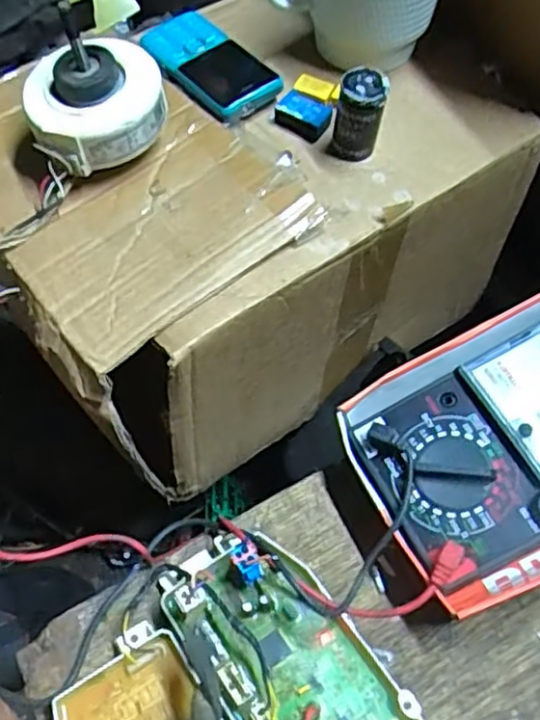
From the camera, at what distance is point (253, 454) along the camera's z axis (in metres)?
0.58

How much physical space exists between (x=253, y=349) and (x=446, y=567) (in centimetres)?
18.2

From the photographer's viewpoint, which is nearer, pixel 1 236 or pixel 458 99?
pixel 1 236

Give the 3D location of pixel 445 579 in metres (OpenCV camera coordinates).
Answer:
(0.085, 0.107, 0.335)

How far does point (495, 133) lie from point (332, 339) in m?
0.18

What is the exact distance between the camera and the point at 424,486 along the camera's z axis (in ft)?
1.19

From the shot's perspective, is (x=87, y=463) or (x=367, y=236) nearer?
(x=367, y=236)

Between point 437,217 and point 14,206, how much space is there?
0.29 metres

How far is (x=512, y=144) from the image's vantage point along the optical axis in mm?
492

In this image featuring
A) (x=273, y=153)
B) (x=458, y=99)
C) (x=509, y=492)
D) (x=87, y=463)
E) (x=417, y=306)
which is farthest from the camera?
(x=87, y=463)

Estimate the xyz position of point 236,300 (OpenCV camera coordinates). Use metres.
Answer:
(-0.020, -0.035, 0.402)

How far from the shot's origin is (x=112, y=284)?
0.41 m

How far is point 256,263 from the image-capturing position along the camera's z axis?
0.42 metres

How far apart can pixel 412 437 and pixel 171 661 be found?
0.17 meters

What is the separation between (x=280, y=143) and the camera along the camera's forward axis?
481 mm

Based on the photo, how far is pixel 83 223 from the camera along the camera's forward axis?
441 mm

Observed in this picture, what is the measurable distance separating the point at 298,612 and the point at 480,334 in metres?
0.18

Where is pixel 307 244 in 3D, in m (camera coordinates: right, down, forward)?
(0.023, -0.071, 0.426)

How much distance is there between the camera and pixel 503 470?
14.08 inches

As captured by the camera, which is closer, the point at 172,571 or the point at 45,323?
the point at 172,571

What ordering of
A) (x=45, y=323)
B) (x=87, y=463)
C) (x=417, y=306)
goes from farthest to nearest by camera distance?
1. (x=87, y=463)
2. (x=417, y=306)
3. (x=45, y=323)

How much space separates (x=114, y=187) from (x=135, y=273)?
0.265 ft

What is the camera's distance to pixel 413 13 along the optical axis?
1.548 feet
